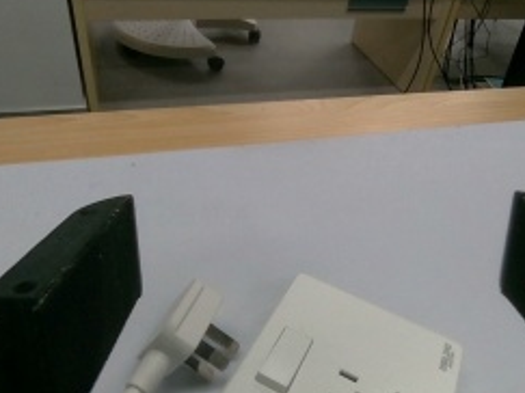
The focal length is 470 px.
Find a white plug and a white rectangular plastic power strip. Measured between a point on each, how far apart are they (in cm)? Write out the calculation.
White plug: pixel (191, 342), depth ≈ 19.1 cm
White rectangular plastic power strip: pixel (342, 385), depth ≈ 19.1 cm
Gap across the image ≈ 6.4 cm
Depth gap = 19.1 - 19.1 = 0.0 cm
Total distance = √(gap across the image² + depth gap²) = √(6.4² + 0.0²) = 6.4 cm
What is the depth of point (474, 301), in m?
0.266
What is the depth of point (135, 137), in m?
0.384
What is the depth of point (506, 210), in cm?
33.4
